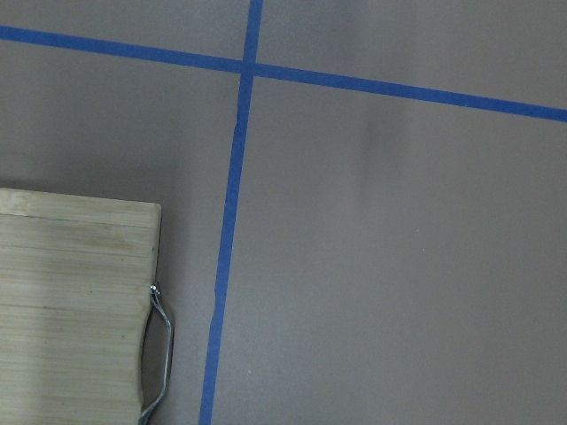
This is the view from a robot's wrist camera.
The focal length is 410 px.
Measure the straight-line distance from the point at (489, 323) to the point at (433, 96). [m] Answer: 0.205
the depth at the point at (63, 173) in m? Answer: 0.323
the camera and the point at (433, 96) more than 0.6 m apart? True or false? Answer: false
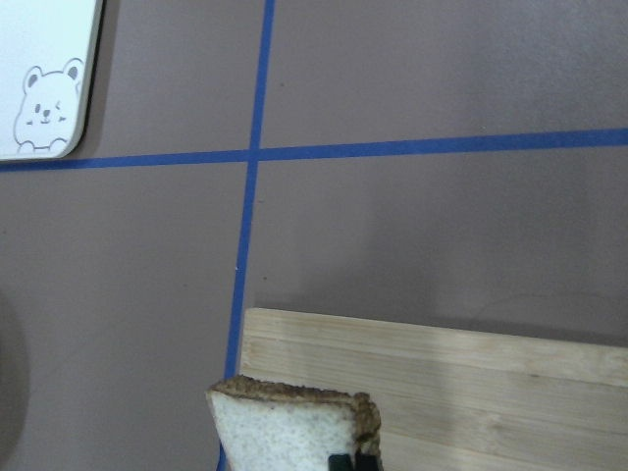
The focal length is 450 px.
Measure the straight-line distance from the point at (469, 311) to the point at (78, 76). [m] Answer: 0.460
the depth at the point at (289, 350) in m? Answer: 0.319
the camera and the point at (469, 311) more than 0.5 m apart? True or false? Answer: false
